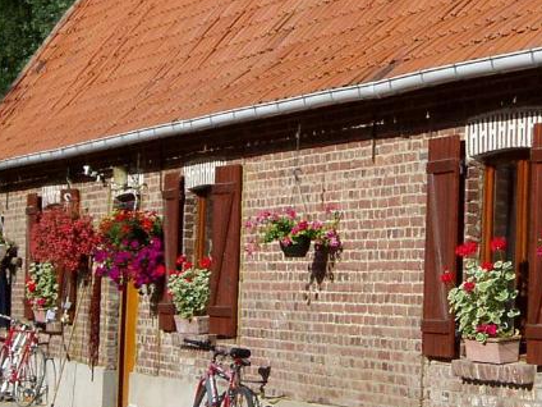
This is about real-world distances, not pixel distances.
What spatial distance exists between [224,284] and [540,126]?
5.41 meters

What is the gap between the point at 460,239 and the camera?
435 inches

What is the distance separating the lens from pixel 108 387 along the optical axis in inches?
719

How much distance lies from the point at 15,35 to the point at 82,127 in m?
14.2

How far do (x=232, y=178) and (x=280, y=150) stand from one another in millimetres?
982

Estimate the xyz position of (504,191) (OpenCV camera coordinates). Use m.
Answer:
(1.62, -0.08, 11.02)

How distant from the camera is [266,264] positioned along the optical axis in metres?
14.3

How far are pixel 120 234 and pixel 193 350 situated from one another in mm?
1543

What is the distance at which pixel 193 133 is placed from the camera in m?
15.6

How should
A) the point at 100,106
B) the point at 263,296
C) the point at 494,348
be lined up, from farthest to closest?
1. the point at 100,106
2. the point at 263,296
3. the point at 494,348

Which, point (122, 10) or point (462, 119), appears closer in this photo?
point (462, 119)

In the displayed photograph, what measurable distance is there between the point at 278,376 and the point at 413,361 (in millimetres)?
2466

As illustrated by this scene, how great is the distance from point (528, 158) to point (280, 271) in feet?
12.4

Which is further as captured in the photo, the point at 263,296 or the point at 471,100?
the point at 263,296

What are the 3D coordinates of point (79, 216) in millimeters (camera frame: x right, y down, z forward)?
(-2243, 157, 18808)

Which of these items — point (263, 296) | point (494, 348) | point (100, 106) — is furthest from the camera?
point (100, 106)

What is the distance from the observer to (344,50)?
505 inches

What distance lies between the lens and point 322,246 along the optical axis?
13.1 m

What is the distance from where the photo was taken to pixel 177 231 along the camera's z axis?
16.3 m

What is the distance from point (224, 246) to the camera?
1496 cm

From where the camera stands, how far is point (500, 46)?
400 inches

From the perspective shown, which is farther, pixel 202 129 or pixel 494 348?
pixel 202 129

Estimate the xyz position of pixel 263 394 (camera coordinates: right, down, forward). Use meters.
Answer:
(-0.06, 1.68, 14.07)
